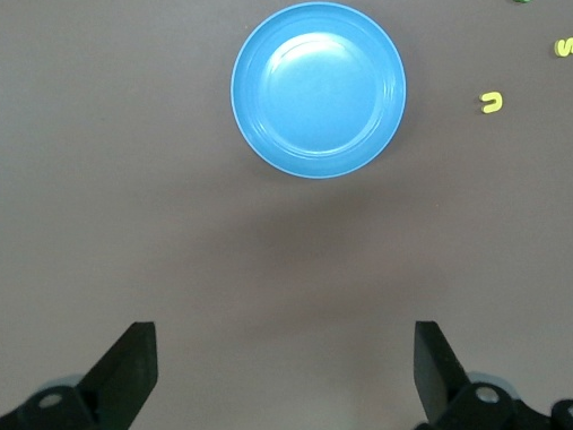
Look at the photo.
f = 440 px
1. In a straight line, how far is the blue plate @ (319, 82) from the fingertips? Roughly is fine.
Approx. 0.38 meters
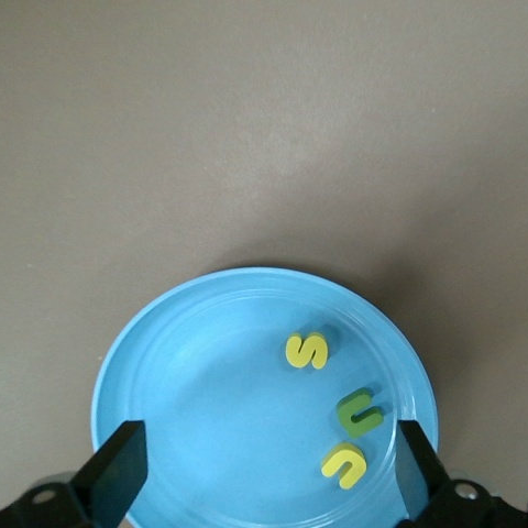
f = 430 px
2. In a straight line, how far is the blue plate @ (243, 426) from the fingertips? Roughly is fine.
Approx. 0.10 meters
